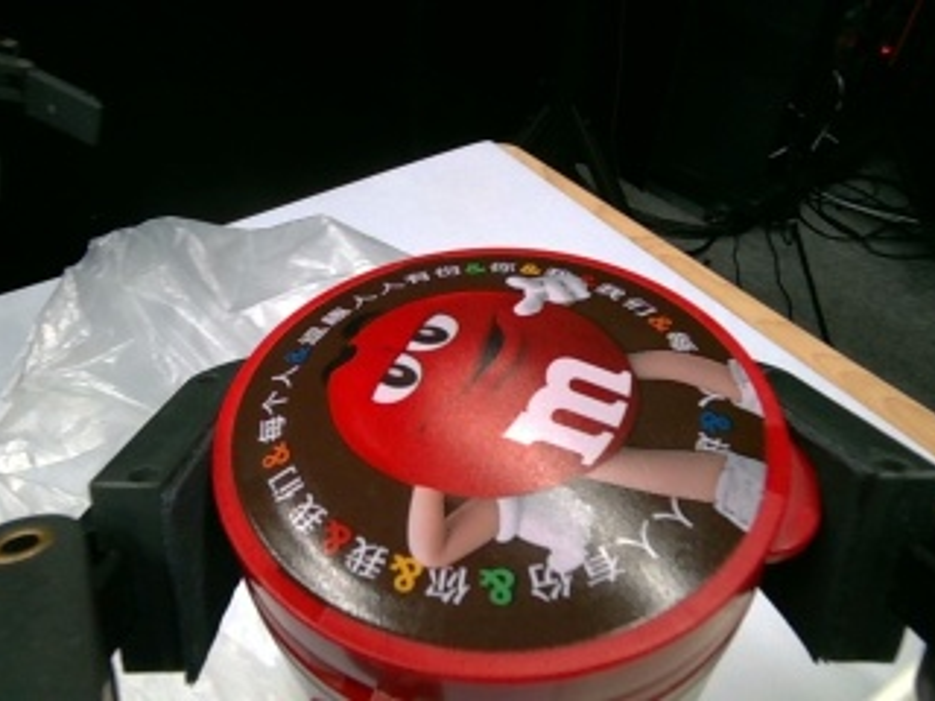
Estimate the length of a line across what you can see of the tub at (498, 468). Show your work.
True size ~ 6.7 cm
Edge pixels: (214, 473), (810, 473)
Size in pixels = 810 - 214 = 596 px
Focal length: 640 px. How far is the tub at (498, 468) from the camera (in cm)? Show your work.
Distance from the camera = focal length * true size / size in pixels = 640 * 6.7 / 596 = 7.2 cm
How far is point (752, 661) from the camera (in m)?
0.27
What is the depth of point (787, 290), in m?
1.44
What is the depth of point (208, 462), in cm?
7.3
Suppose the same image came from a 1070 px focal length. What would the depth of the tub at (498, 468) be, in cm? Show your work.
Distance from the camera = focal length * true size / size in pixels = 1070 * 6.7 / 596 = 12.0 cm
